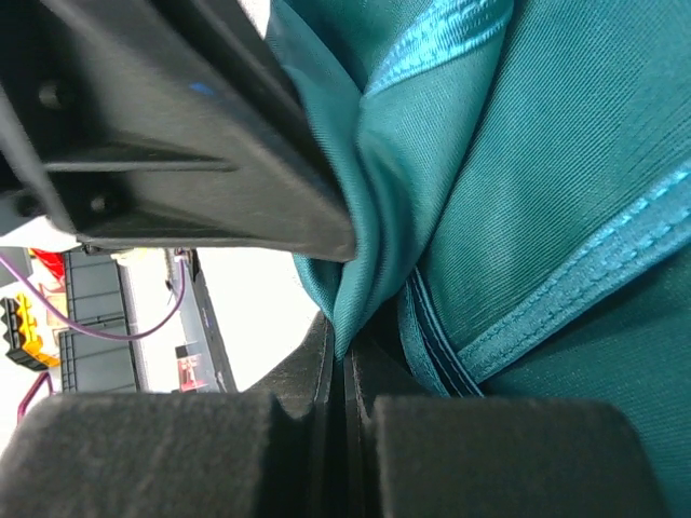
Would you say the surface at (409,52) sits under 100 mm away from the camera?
Yes
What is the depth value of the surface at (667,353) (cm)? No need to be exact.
6 cm
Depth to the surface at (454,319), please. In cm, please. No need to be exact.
10 cm
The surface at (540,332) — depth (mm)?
78 mm
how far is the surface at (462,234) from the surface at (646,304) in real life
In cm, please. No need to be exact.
4 cm
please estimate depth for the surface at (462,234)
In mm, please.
96 mm
